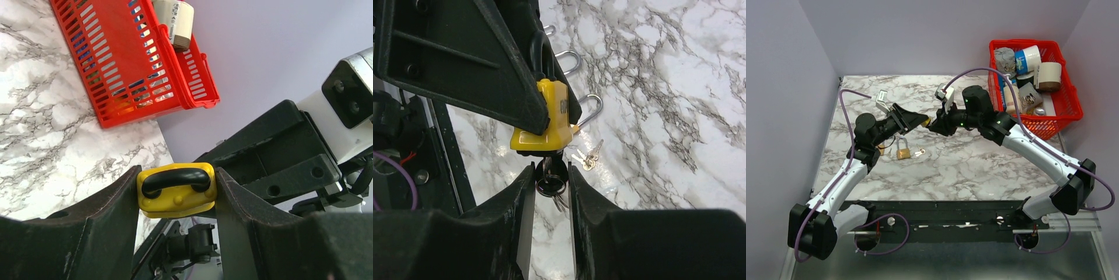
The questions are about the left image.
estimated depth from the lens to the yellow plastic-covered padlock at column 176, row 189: 12.8 cm
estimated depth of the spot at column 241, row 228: 6.6 cm
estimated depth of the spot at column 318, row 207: 48.1 cm
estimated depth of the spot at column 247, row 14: 68.8 cm
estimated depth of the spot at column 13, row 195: 32.3 cm
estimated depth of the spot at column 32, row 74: 41.5 cm
